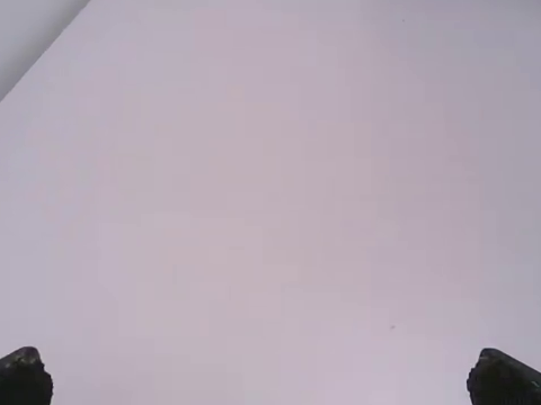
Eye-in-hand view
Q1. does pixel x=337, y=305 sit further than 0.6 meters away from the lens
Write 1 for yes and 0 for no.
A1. 0

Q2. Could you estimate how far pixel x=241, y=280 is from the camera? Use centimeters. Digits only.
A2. 28.0

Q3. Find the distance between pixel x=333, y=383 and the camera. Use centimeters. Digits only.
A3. 23.6

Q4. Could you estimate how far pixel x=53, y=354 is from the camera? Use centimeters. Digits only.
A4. 26.2

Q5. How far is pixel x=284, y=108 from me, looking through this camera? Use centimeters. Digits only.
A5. 37.4

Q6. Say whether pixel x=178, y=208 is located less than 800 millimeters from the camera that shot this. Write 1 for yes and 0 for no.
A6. 1

